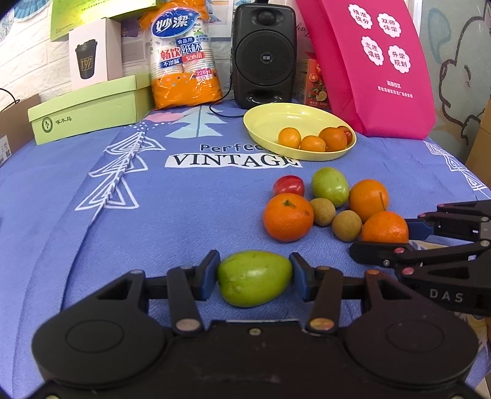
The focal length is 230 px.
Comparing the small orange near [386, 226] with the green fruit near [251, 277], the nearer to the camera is the green fruit.
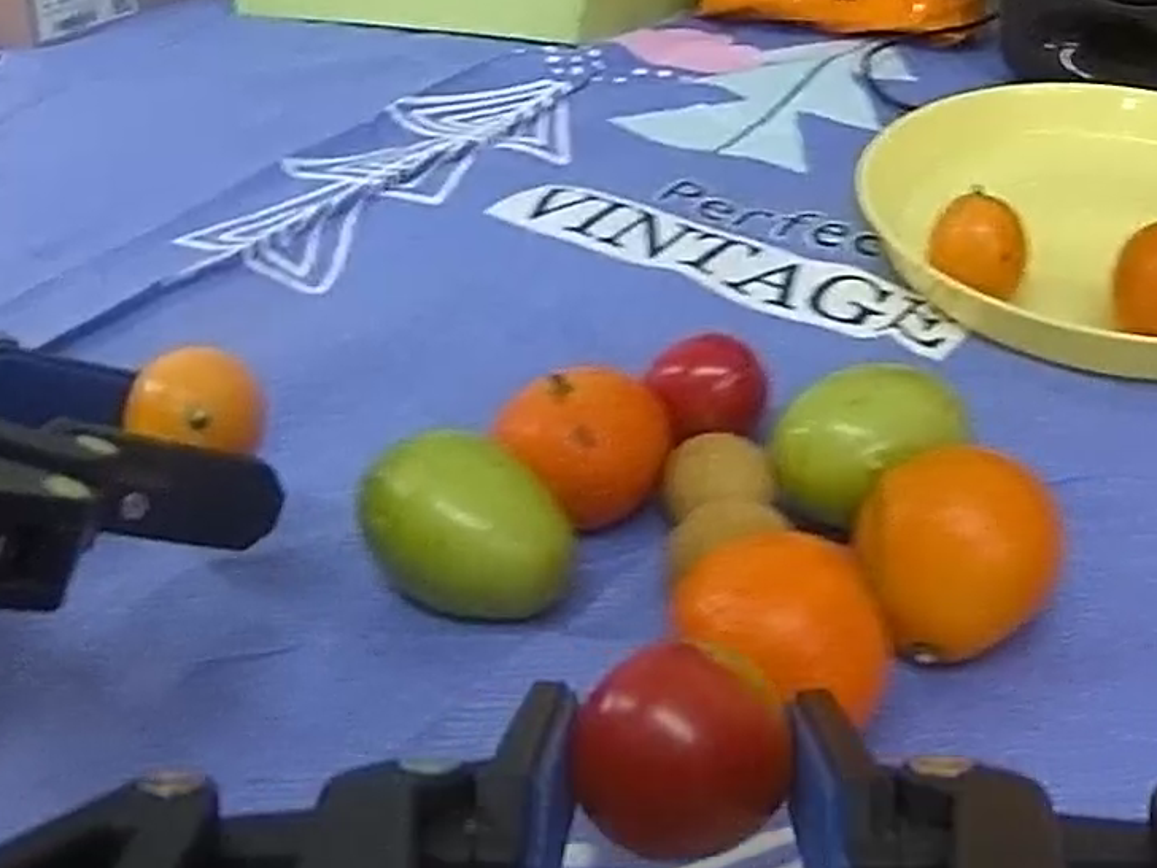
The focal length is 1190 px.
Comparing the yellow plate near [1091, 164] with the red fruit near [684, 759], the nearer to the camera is the red fruit.
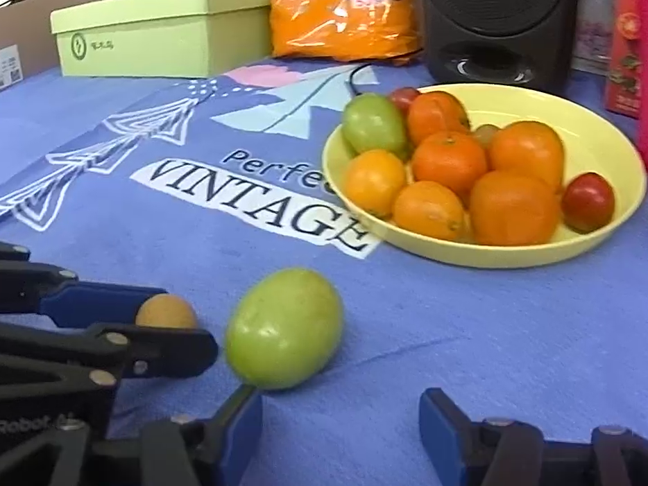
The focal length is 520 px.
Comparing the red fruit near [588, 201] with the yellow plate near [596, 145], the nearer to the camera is the red fruit.
